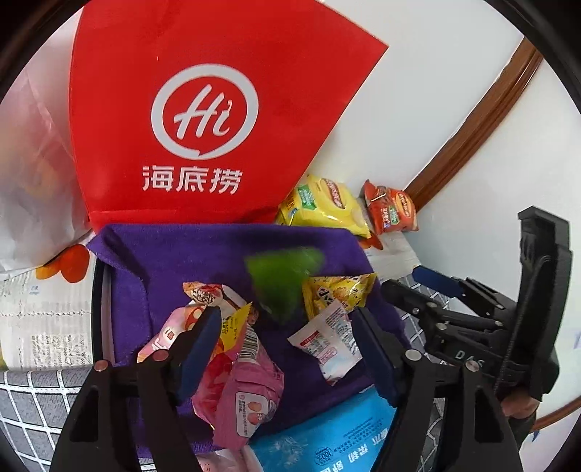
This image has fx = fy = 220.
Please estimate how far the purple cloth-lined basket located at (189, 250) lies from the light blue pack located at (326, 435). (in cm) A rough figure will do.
22 cm

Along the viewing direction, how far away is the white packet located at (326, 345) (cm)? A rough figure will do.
21 cm

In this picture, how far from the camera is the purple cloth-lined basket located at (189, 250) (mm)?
226 mm

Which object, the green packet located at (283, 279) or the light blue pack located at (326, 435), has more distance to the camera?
the green packet

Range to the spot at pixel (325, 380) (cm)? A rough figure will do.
21 cm

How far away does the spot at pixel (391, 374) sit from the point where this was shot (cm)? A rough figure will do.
6 cm

